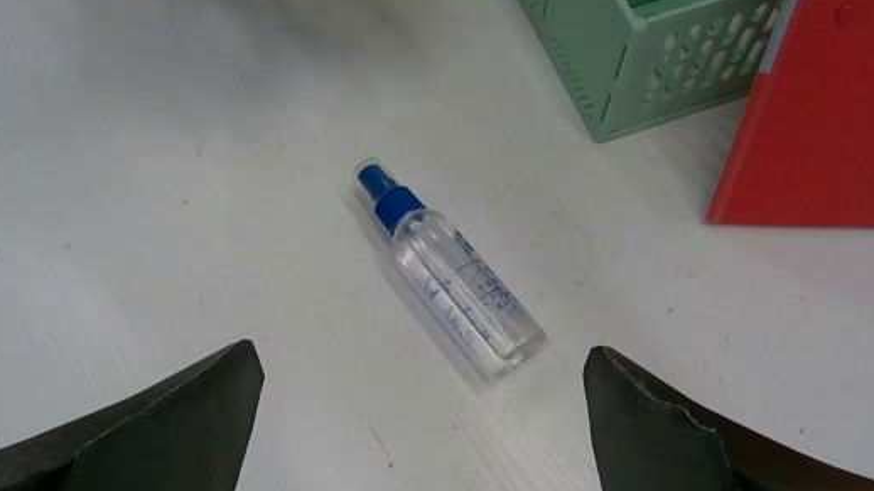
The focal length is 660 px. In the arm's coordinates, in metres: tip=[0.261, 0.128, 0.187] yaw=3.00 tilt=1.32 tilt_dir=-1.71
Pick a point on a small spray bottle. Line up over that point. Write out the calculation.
Small spray bottle: pixel (485, 319)
Where the gripper would land: (434, 481)
Error right in the picture ≈ 0.024 m
Error up in the picture ≈ 0.073 m
Picture right, in the arm's axes = (cos(yaw), sin(yaw)) = (cos(3.00), sin(3.00)) = (-0.990, 0.141)
Picture up, in the arm's axes = (-sin(yaw), cos(yaw)) = (-0.141, -0.990)
Move = error right × picture right + error up × picture up = 0.024 × (-0.990, 0.141) + 0.073 × (-0.141, -0.990) = (-0.034, -0.069) m
Target = tip + move = (0.261, 0.128) + (-0.034, -0.069) = (0.227, 0.059) m
Length of the move = √((-0.034)² + (-0.069)²) = 0.077 m
Lined up to begin with (within 0.02 m)? 0.077 ≥ 0.02, so no
